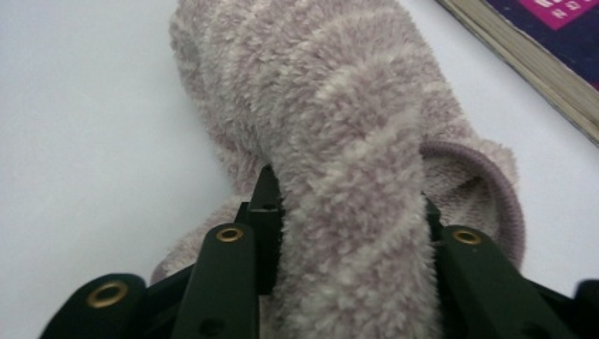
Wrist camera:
- Range to point (557, 78)? (in centimeters) No need to be exact. Use a full sentence.
- Point (557, 78) lies at roughly 13 centimeters from the camera.
- Check whether the distance from the camera to point (329, 213) is below 10 centimeters.
- yes
- Depth-wise, point (562, 157) or the sock at (339, 106): which comes first? Use a full sentence.
- Point (562, 157) and the sock at (339, 106) differ in depth, and the closer of them is the sock at (339, 106).
- Which is closer to where the photo was taken from, point (67, 14) or point (108, 181)? Use a full sentence.
- Checking point (67, 14) against point (108, 181), the one with less depth is point (108, 181).
- What's the camera depth reading for point (382, 153)? (in centimeters) No need to be exact. Use a full sentence.
- Looking through the camera, point (382, 153) is about 7 centimeters away.
- Give the depth of point (129, 108) relative to the camera. (in centimeters) No need to be exact. Use a full sentence.
- Seen from the camera, point (129, 108) lies at a depth of 15 centimeters.
